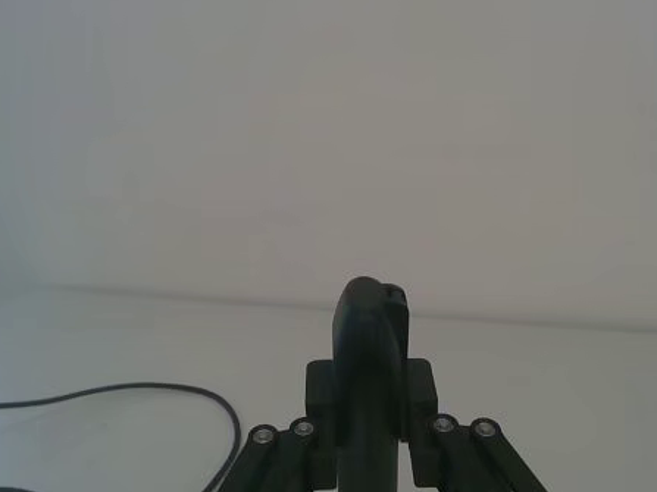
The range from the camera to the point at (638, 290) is 47.7 cm.
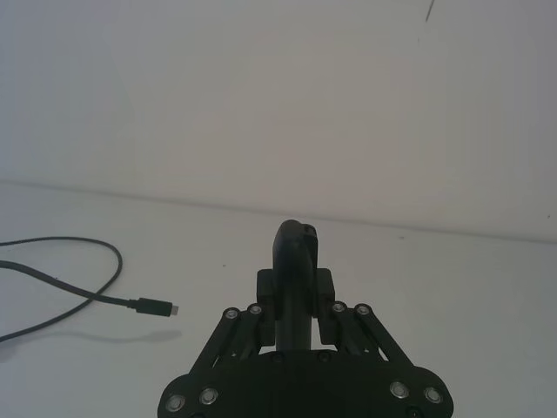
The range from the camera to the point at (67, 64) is 51.5 cm.
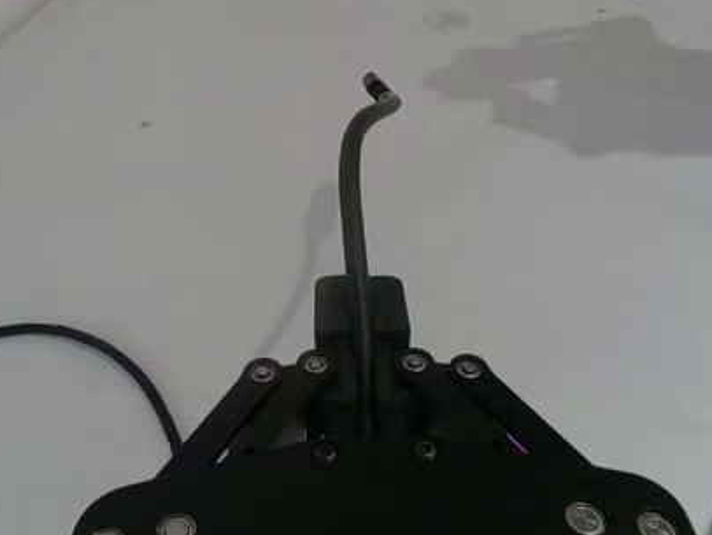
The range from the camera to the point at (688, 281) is 29.1 cm.
